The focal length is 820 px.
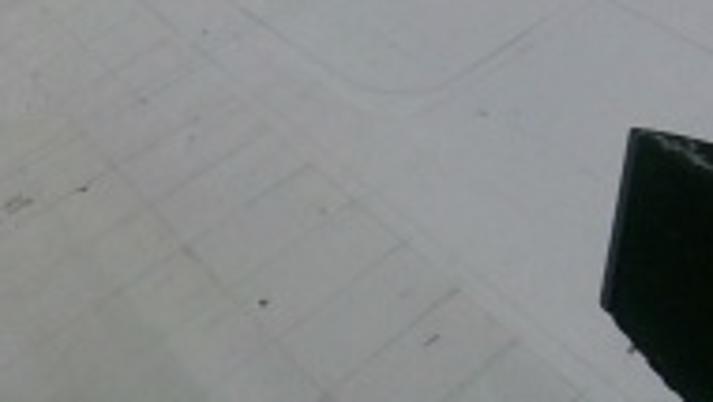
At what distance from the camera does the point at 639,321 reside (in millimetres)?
103

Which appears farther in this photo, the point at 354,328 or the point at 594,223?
the point at 594,223

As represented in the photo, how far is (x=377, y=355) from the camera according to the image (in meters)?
0.215

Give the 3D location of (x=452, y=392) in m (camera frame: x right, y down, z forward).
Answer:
(0.022, 0.046, 0.211)

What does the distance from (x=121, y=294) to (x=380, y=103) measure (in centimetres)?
10.6

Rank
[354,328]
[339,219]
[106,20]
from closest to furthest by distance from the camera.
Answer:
[354,328] < [339,219] < [106,20]

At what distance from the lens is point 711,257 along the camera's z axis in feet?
0.297

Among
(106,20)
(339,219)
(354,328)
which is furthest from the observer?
(106,20)

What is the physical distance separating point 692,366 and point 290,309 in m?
0.138

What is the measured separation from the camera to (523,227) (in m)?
0.244

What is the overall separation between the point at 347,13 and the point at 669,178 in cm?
21.7

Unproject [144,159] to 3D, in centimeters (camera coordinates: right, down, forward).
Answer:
(-6.7, -1.3, 25.0)

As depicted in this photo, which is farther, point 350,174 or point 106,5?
point 106,5

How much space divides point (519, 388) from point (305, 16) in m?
0.151

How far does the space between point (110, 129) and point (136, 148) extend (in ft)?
0.043

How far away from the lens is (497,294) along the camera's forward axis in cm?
22.9

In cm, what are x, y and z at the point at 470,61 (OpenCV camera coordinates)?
(3.7, -4.7, 28.6)

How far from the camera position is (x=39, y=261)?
224 millimetres

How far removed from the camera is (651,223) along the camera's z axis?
0.099 metres

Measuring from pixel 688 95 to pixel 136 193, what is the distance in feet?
0.578

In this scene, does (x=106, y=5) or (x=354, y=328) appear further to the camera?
(x=106, y=5)

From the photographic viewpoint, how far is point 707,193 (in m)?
0.090

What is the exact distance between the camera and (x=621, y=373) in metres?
0.218
